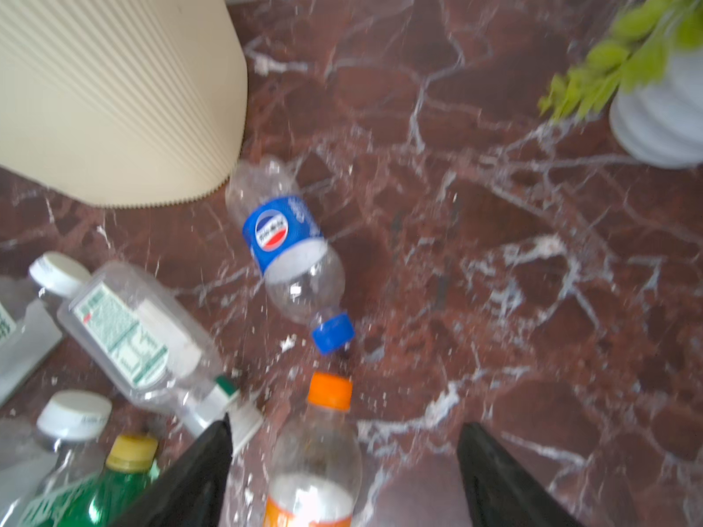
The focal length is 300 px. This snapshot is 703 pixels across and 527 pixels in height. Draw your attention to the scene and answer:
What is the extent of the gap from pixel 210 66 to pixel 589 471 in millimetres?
408

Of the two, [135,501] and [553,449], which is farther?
[553,449]

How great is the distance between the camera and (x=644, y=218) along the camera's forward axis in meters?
0.26

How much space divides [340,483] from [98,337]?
18.9cm

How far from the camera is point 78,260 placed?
0.952 feet

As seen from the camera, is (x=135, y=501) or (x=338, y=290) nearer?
(x=135, y=501)

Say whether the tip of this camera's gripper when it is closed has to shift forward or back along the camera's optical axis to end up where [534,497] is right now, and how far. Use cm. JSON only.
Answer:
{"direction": "back", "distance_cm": 3.0}

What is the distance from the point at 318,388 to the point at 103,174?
0.806 feet

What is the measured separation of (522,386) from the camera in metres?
0.23

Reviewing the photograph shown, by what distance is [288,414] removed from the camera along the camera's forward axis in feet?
0.79

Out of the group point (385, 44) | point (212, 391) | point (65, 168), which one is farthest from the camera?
point (385, 44)

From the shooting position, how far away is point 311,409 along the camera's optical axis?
207mm

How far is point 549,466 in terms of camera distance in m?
0.22

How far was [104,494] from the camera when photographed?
0.21 m

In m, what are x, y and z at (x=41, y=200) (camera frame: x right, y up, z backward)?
(-0.340, 0.064, -0.313)

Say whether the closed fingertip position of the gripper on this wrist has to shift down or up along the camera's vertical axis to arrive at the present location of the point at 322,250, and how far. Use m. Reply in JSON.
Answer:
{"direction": "up", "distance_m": 0.060}

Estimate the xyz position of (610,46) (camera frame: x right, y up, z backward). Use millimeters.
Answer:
(155, 122, -185)

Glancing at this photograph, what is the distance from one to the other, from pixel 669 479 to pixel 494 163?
0.25 metres

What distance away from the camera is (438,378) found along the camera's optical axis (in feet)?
0.79

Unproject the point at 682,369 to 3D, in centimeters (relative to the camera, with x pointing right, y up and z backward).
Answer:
(24.6, -7.4, -23.0)

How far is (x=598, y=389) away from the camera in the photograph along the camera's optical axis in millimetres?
230

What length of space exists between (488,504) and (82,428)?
0.887 feet

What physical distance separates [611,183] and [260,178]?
0.30 metres

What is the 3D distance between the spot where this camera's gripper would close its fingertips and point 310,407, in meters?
0.12

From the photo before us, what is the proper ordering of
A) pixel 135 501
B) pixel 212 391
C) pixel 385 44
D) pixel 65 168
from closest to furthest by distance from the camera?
pixel 135 501, pixel 212 391, pixel 65 168, pixel 385 44

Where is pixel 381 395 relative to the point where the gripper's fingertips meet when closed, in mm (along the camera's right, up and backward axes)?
(28, -48, -146)
